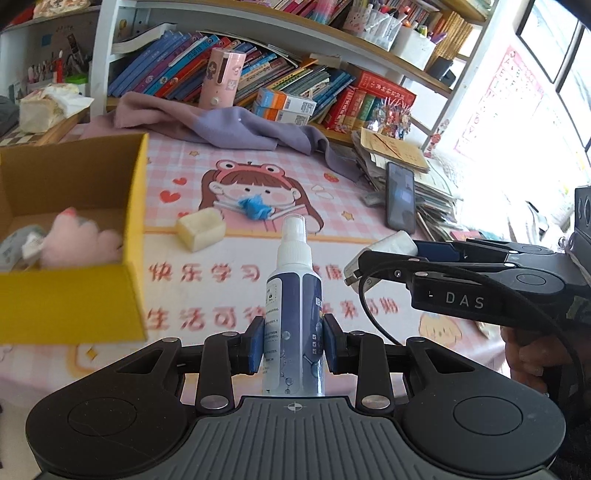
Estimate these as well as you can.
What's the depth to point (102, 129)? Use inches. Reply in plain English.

The range from the camera to point (102, 129) is 16 inches.

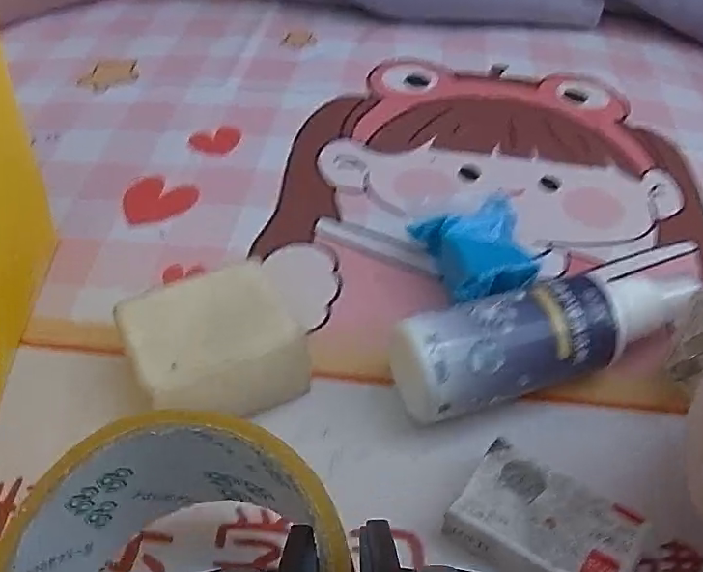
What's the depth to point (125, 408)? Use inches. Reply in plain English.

The range from the camera to point (125, 408) is 9 inches.

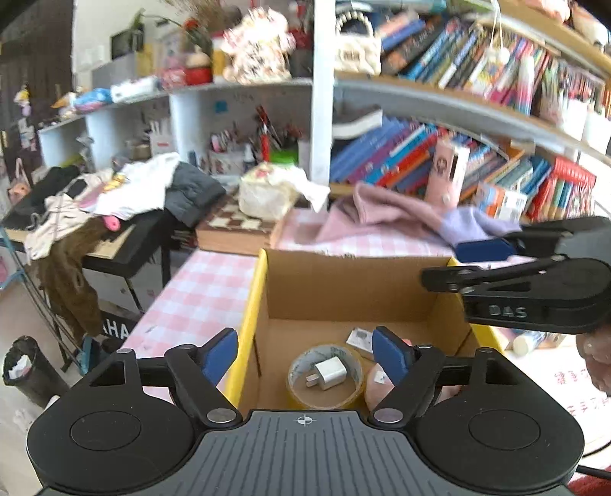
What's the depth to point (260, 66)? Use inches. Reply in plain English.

The range from the camera to point (260, 66) is 20 inches.

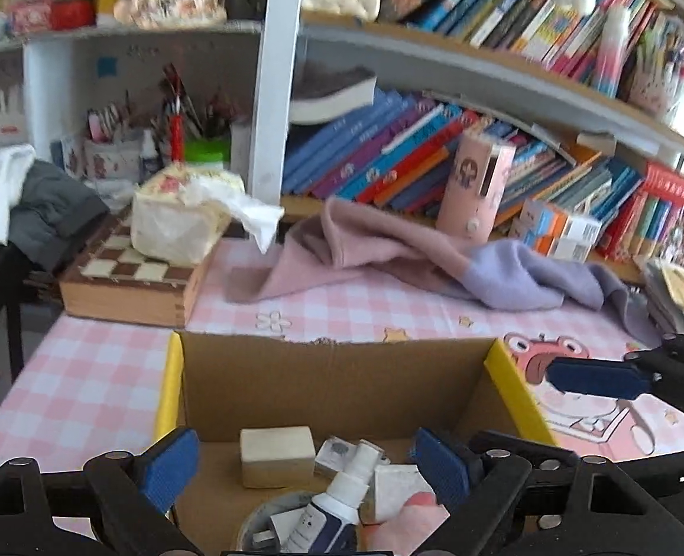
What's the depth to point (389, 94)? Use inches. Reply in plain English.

The range from the camera to point (389, 94) is 25 inches.

